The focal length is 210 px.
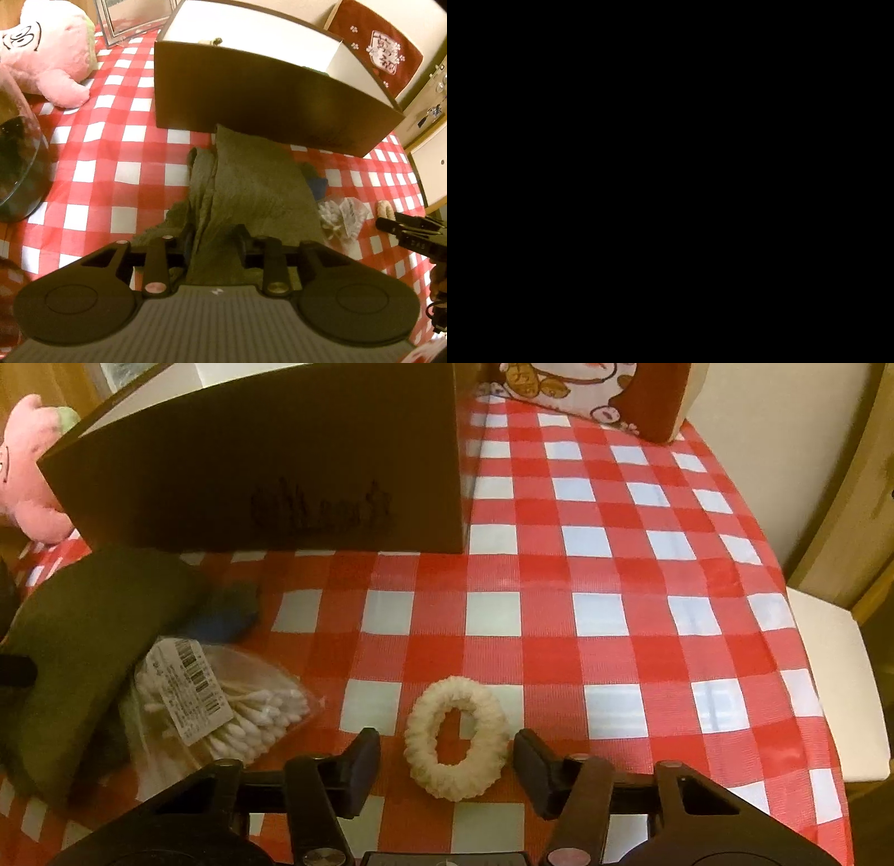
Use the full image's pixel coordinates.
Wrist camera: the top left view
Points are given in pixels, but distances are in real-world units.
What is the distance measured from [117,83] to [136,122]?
9.7 cm

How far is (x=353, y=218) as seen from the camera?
209mm

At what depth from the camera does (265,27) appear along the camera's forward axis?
0.33m

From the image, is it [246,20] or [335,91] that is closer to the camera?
[335,91]

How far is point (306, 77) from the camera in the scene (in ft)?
0.58

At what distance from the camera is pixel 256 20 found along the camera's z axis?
314 millimetres

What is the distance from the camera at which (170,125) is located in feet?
0.81

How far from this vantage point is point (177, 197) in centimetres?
21.4

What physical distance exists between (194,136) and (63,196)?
17.5 cm

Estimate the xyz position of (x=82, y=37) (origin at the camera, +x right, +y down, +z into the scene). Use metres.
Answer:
(-0.184, -0.193, 0.193)

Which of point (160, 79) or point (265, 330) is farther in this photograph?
point (160, 79)

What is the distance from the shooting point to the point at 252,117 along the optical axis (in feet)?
0.77

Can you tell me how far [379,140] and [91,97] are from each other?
45.5cm

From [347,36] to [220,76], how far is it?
0.37m

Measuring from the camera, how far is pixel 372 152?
32.0cm

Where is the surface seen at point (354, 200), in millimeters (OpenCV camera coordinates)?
(175, 30, 221)

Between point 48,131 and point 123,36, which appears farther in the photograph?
point 123,36

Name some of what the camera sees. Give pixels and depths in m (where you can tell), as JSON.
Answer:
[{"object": "red-and-white checked table", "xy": [112, 140], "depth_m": 0.228}, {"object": "olive-green terry towel", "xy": [252, 190]}, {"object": "brown cardboard box", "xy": [252, 92], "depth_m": 0.201}]
